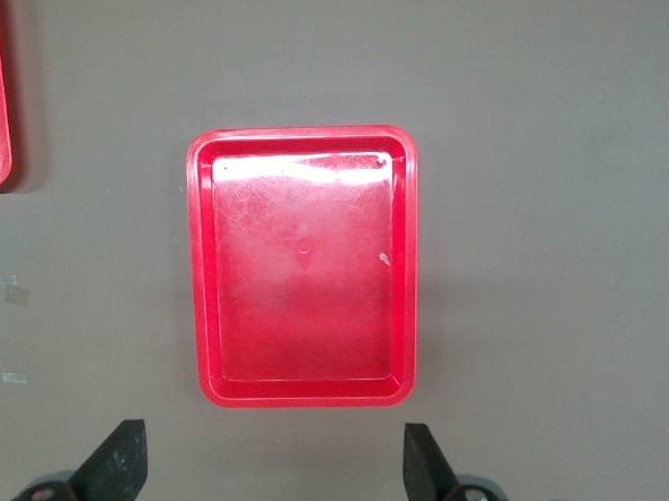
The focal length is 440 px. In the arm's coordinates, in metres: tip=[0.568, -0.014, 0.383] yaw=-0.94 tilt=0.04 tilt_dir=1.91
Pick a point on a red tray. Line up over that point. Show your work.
Red tray: pixel (304, 212)
Where the gripper would land: (310, 289)
Error right in the image ≈ -0.006 m
Error up in the image ≈ 0.095 m
Image right, in the arm's axes = (cos(yaw), sin(yaw)) = (cos(-0.94), sin(-0.94)) = (0.590, -0.808)
Image up, in the arm's axes = (-sin(yaw), cos(yaw)) = (0.808, 0.590)
Move = error right * image right + error up * image up = -0.006 * (0.590, -0.808) + 0.095 * (0.808, 0.590) = (0.073, 0.061) m
Goal = tip + move = (0.568, -0.014) + (0.073, 0.061) = (0.641, 0.047) m
Length of the move = sqrt(0.073^2 + 0.061^2) = 0.095 m
Lined up to begin with (within 0.02 m)? 0.095 >= 0.02, so no
